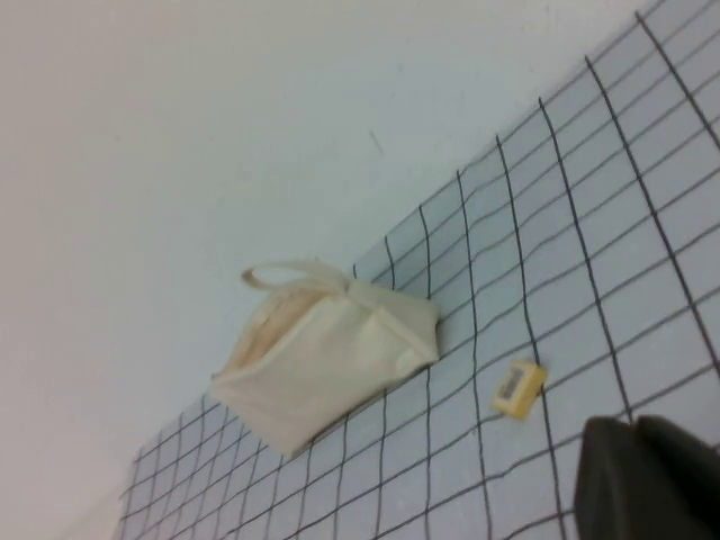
Is the spot at pixel (698, 290) located more distant from the camera compared to the spot at pixel (617, 47)? (yes/no)
No
How much distance separates the camera from the spot at pixel (375, 115)? I need it in millimeters.
625
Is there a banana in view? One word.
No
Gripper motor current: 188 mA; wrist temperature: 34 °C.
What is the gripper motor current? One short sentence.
The gripper motor current is 188 mA.
I'd like to know which is nearer the camera: the point @ (326, 366) or the eraser @ (518, 389).
eraser
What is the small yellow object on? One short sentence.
It is on a white surface with a black grid pattern.
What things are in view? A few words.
Cream fabric bag, small yellow block, grid-patterned surface, dark gripper
